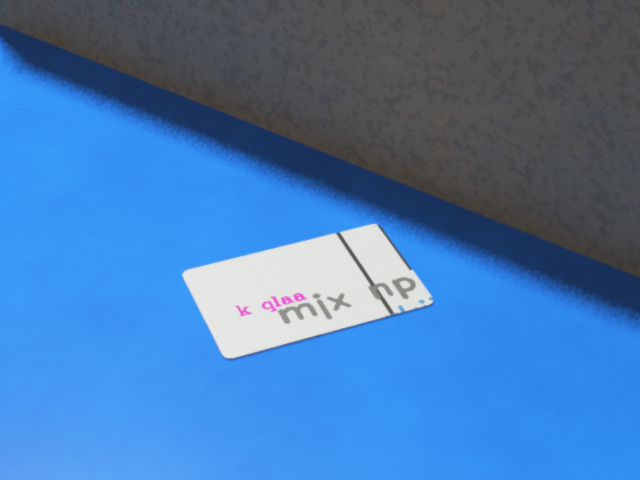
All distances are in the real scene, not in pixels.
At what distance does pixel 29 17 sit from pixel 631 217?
321 millimetres

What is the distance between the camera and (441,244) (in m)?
0.537

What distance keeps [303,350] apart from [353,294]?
36 mm

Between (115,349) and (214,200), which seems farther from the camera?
(214,200)

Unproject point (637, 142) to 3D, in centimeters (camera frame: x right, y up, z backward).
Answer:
(11.8, 3.6, -48.9)

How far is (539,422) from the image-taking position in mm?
460

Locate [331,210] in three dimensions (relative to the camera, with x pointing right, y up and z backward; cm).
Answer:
(0.5, 1.2, -55.4)

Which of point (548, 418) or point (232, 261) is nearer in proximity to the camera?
point (548, 418)

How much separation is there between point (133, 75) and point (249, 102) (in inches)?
2.78

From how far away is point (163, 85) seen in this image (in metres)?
0.625

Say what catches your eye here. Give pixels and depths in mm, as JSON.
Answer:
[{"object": "card", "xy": [304, 290], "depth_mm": 512}]

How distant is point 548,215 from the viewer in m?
0.532

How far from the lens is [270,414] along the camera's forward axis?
0.461 meters

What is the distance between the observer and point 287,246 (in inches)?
20.99

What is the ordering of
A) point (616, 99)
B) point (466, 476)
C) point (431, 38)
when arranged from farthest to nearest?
1. point (431, 38)
2. point (616, 99)
3. point (466, 476)

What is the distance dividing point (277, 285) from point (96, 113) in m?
0.150

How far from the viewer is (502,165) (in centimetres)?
53.2

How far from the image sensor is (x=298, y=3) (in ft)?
1.801
